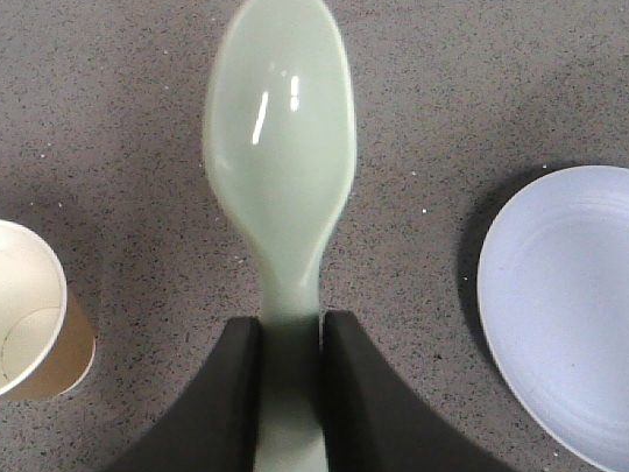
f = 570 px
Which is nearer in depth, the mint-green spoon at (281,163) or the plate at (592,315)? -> The mint-green spoon.
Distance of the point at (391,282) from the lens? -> Roughly 42.7 centimetres.
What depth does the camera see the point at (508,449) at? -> Roughly 39.3 centimetres.
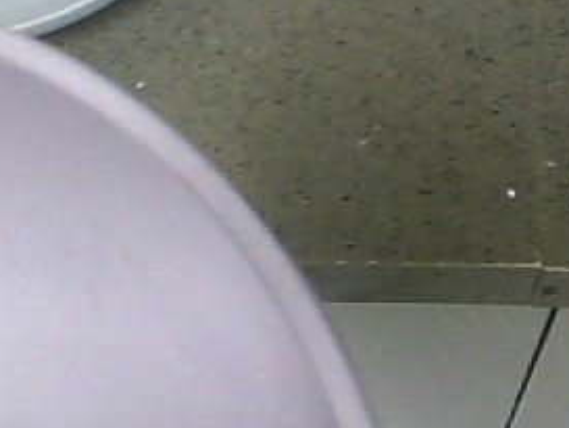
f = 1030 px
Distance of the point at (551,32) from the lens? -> Roughly 47.1 centimetres.
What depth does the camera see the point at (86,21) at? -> Roughly 49.6 centimetres.
